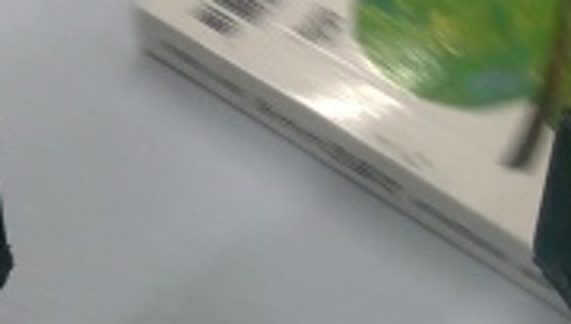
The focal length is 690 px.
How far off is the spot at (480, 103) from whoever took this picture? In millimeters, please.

160 millimeters.

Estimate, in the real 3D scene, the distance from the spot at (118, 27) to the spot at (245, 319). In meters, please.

0.083 meters.

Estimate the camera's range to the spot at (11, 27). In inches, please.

6.9 inches.

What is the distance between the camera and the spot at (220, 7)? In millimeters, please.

164 millimeters.

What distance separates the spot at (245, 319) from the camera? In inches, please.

5.8 inches.

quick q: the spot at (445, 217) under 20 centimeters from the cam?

Yes.

